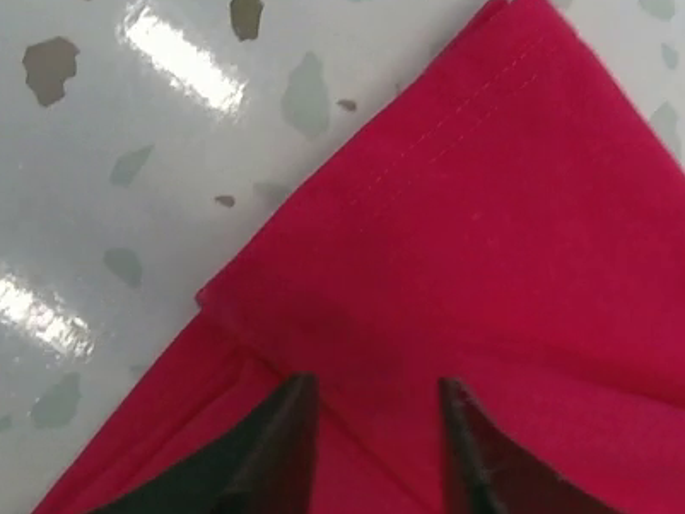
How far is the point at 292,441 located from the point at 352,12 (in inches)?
4.64

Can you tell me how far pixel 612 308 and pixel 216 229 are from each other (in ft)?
0.394

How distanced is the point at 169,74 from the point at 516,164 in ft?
0.315

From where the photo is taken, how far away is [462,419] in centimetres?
11.2

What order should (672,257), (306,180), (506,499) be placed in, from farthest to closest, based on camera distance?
(672,257)
(306,180)
(506,499)

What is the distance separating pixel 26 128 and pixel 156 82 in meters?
0.033

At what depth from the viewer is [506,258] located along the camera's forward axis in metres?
0.191

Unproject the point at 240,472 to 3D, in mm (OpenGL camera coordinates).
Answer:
(-14, -29, -91)

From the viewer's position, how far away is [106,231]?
0.180 meters

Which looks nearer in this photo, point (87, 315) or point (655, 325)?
point (87, 315)

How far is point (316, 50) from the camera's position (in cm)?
18.2

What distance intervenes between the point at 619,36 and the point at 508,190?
5.8 cm

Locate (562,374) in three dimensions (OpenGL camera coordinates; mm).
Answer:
(68, -36, -199)

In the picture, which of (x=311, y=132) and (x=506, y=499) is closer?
(x=506, y=499)

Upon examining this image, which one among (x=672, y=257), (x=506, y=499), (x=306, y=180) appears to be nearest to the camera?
(x=506, y=499)

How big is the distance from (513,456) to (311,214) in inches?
3.94

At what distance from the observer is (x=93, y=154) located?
0.177 m

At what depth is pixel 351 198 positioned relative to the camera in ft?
0.590

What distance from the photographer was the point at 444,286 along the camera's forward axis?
189 millimetres

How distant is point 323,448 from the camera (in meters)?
0.190

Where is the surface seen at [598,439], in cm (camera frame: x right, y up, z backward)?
(7.9, -5.6, -19.7)

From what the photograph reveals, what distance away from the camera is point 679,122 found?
0.649 feet
